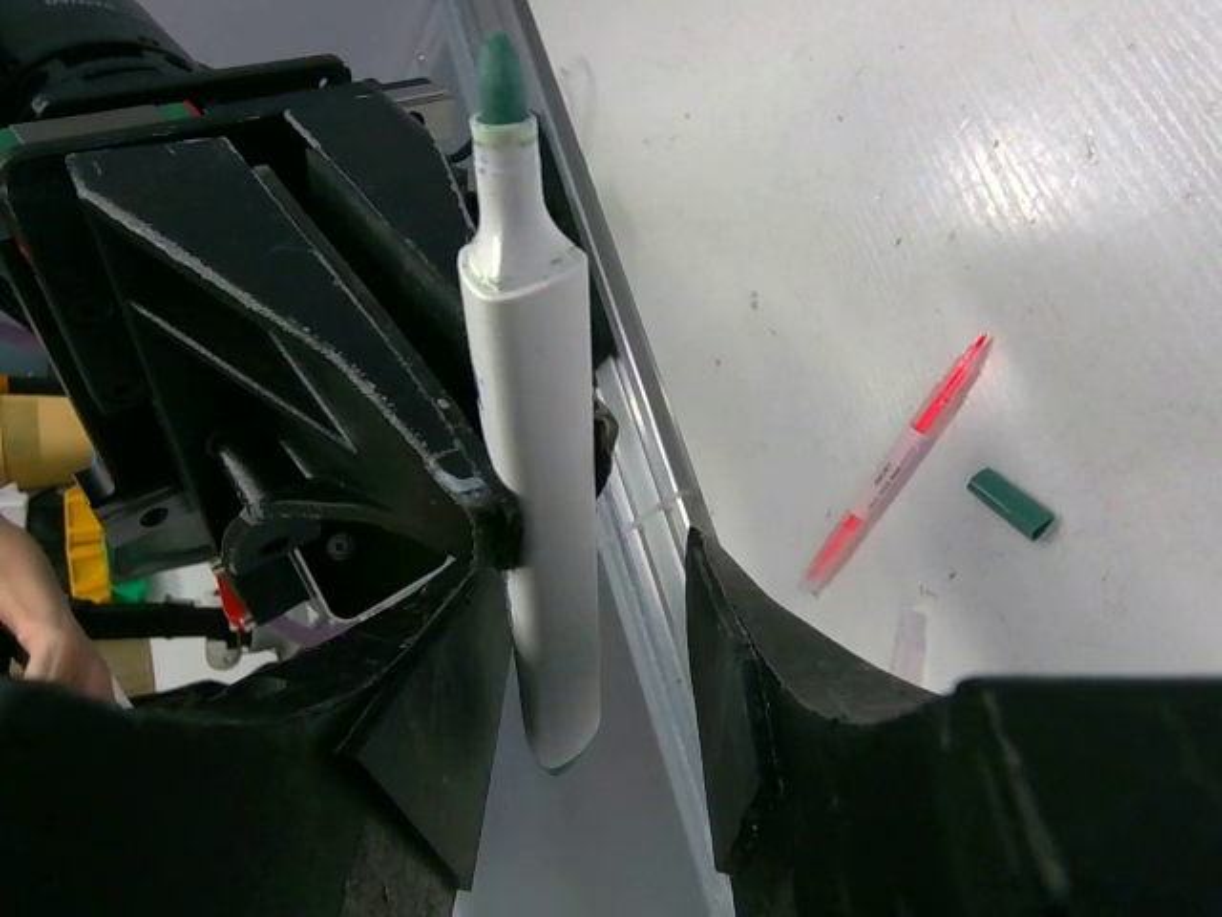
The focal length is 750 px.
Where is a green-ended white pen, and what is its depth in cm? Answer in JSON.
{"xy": [524, 276], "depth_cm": 6.9}
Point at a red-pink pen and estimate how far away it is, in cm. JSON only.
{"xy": [923, 430], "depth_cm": 31.0}
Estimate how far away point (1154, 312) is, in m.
0.24
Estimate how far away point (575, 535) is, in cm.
9.1
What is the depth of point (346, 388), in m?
0.09
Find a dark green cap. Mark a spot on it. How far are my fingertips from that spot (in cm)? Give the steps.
Where the fingertips would meet: at (598, 548), depth: about 14.9 cm
Dark green cap: at (995, 491), depth: about 28.6 cm
Ahead = object depth - fingertip depth = 28.6 - 14.9 = 13.7 cm
Right of the fingertips: about 14.7 cm
Down from the fingertips: about -0.4 cm
Distance = sqrt(ahead^2 + right^2 + down^2) = sqrt(13.7^2 + 14.7^2 + (-0.4)^2) = 20.1 cm
